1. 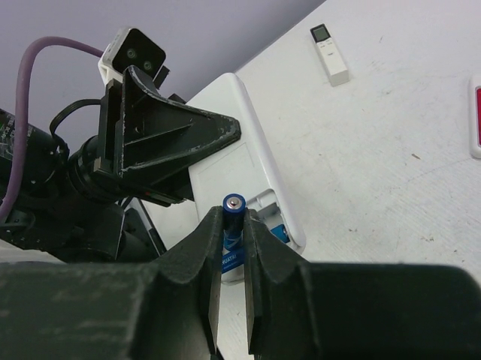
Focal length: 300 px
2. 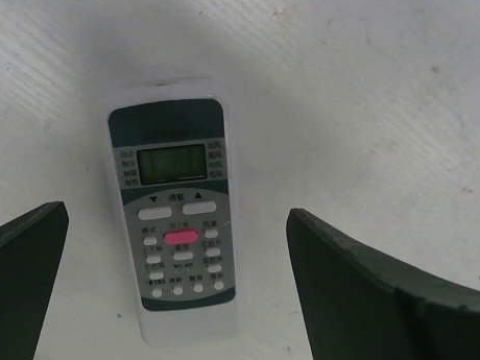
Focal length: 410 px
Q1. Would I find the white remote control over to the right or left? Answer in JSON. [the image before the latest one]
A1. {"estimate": "right"}

